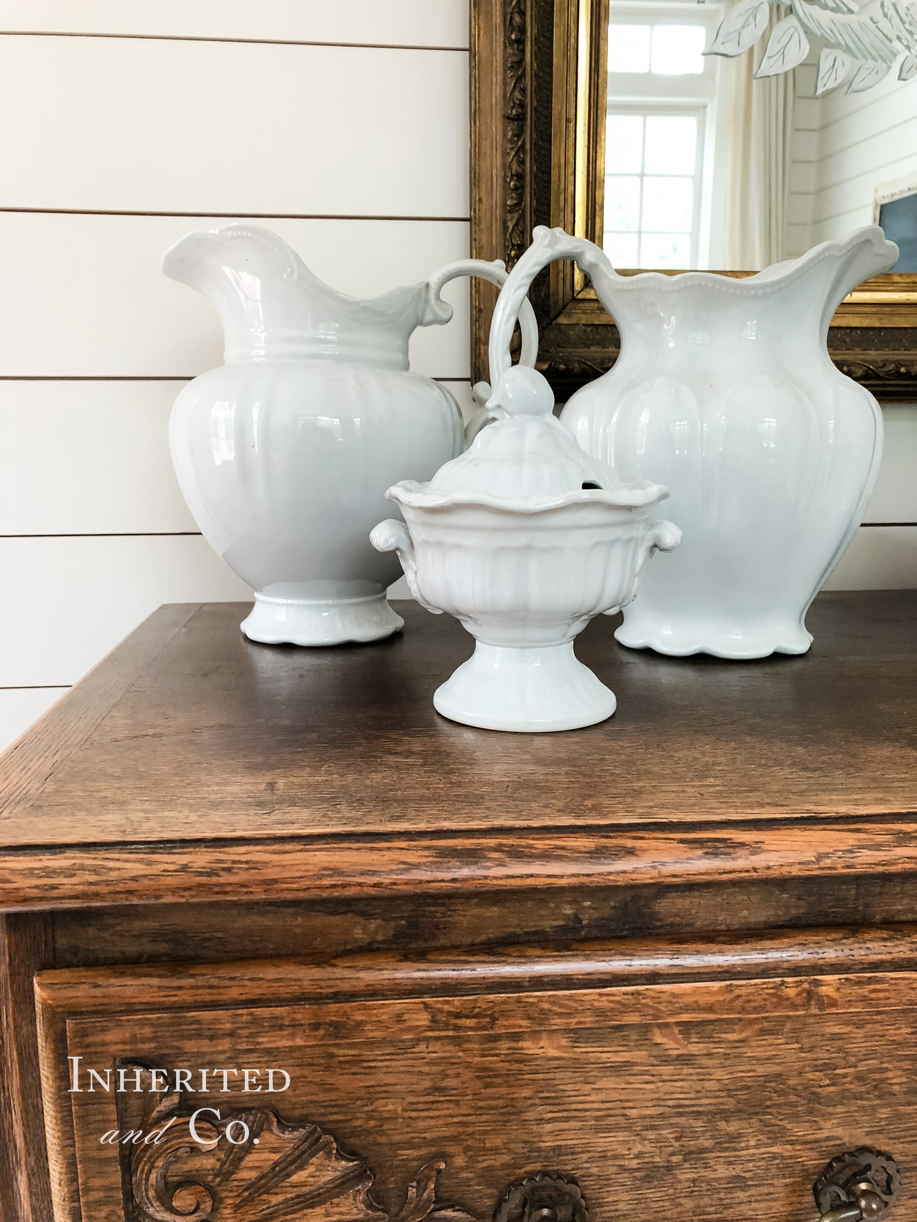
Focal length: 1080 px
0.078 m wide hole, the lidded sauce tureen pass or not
nope
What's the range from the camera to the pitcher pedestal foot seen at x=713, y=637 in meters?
0.736
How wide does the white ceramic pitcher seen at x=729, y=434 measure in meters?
0.189
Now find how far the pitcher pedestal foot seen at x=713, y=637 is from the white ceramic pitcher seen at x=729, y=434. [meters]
0.140
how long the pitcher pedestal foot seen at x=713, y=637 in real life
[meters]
0.134
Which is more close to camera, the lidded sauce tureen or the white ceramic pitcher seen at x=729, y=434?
lidded sauce tureen
